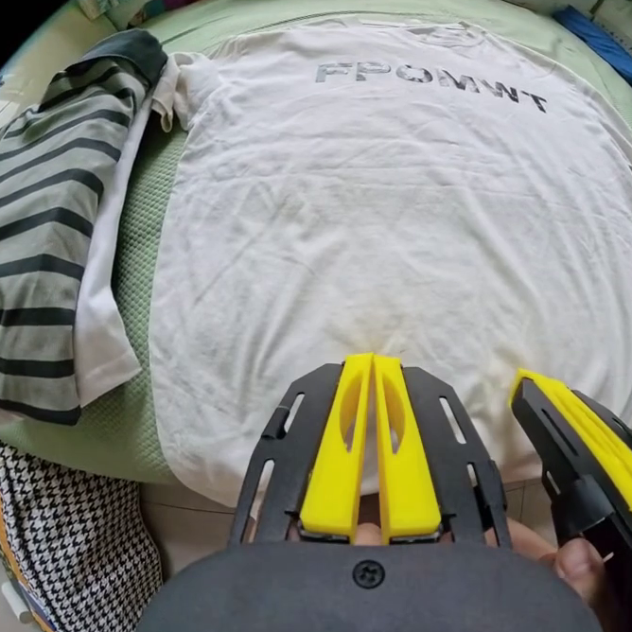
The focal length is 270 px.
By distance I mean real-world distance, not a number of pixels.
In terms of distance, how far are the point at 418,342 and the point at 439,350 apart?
17 mm

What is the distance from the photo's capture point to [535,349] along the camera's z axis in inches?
6.36

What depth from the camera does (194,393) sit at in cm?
20.6

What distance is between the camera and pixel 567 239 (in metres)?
0.174

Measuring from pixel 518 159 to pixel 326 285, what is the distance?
0.772 ft

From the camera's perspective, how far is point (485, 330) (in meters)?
0.172

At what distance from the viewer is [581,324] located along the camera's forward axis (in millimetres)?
157

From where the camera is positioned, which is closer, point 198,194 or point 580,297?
point 580,297

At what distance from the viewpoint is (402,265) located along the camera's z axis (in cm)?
19.5

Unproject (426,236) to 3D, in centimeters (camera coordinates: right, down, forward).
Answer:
(8.4, -6.6, 19.8)

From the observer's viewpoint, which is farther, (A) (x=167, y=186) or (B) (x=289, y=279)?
(A) (x=167, y=186)

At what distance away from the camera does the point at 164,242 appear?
0.237 metres

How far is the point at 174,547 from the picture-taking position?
2.267ft

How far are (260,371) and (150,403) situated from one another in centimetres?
12.3

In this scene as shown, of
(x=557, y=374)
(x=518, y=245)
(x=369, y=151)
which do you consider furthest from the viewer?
(x=369, y=151)

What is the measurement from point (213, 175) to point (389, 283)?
0.200 metres

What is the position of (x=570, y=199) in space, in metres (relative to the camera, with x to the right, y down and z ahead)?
(0.242, -0.139, 0.179)

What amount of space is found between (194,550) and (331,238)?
3.599 feet

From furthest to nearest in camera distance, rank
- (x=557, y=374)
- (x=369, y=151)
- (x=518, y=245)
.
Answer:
(x=369, y=151) → (x=518, y=245) → (x=557, y=374)

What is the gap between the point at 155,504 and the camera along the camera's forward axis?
0.726m

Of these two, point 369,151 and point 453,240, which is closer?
point 453,240

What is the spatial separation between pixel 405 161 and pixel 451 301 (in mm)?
137

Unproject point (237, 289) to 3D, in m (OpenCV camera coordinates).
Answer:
(-0.062, -0.022, 0.214)
